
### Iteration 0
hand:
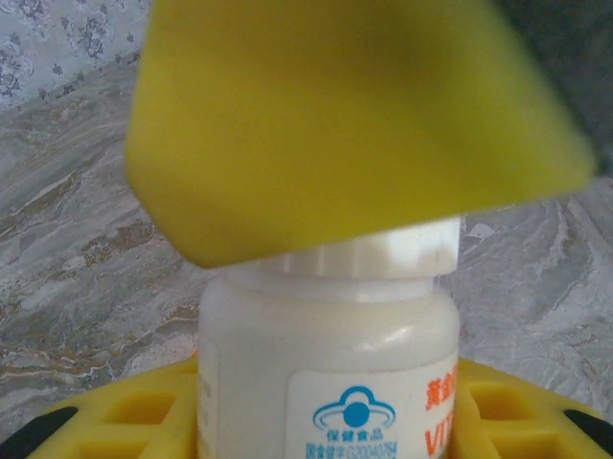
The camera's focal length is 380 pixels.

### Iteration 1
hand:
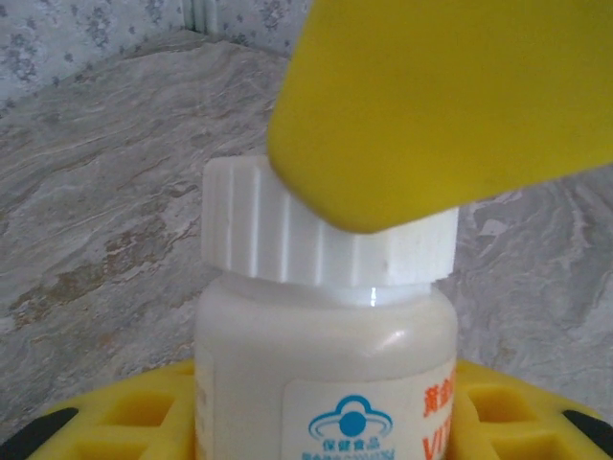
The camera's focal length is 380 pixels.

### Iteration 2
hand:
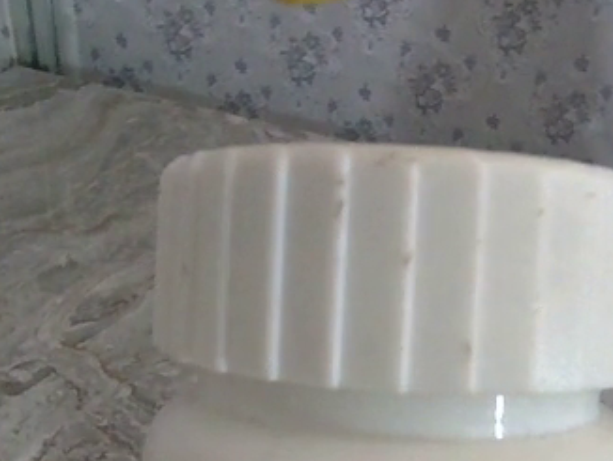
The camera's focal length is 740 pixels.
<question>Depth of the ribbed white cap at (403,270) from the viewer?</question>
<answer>Around 1.8 inches</answer>
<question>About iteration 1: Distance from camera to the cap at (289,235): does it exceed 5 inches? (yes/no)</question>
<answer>No</answer>
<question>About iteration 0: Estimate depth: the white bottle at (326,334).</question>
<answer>Around 2.0 inches</answer>
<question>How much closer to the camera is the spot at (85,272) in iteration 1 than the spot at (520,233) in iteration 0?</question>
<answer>6.1 inches</answer>
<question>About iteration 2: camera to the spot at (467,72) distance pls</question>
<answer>Around 24.9 inches</answer>
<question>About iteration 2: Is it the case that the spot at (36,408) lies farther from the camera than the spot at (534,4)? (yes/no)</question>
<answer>No</answer>
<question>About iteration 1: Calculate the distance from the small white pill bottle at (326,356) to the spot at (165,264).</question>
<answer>Around 10.4 inches</answer>
